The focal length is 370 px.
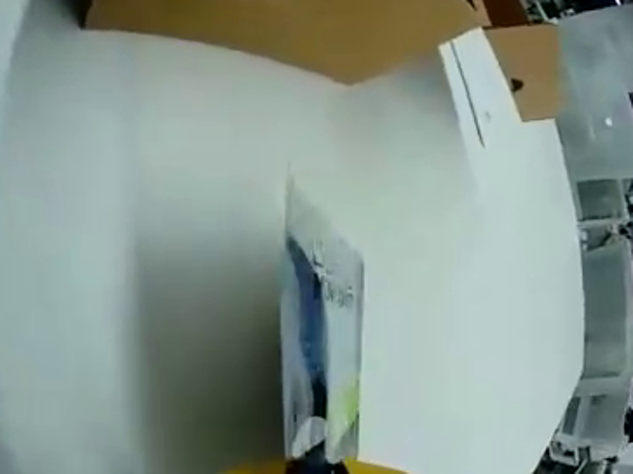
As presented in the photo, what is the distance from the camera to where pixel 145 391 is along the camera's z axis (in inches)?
4.40

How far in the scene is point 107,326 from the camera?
10.8 centimetres

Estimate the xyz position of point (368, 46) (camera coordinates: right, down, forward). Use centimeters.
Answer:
(2.6, -9.6, 16.5)

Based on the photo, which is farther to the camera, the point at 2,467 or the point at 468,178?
the point at 468,178

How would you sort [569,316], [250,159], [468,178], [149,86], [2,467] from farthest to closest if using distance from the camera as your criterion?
1. [569,316]
2. [468,178]
3. [250,159]
4. [149,86]
5. [2,467]

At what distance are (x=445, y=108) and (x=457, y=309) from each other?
0.170m

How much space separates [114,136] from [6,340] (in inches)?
3.22

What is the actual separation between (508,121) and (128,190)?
0.460 m

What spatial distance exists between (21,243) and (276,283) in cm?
10.3

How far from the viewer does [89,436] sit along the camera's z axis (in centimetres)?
9.5

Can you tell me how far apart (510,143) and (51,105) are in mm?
457

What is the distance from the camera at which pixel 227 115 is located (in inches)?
6.07

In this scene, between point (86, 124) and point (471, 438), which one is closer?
point (86, 124)

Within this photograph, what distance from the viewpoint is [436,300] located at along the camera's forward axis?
0.235 m

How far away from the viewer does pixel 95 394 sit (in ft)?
0.328

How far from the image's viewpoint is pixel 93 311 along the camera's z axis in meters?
0.106

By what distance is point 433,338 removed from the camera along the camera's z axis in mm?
227

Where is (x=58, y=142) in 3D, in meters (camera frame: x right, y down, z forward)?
(-0.091, -0.038, 0.106)

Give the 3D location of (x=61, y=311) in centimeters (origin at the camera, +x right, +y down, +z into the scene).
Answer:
(-8.4, 2.1, 9.9)

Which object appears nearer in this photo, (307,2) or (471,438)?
(307,2)

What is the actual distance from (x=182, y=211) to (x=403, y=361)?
14.8 cm

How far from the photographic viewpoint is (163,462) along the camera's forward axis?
0.109 m

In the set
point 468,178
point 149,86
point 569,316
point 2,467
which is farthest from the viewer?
point 569,316
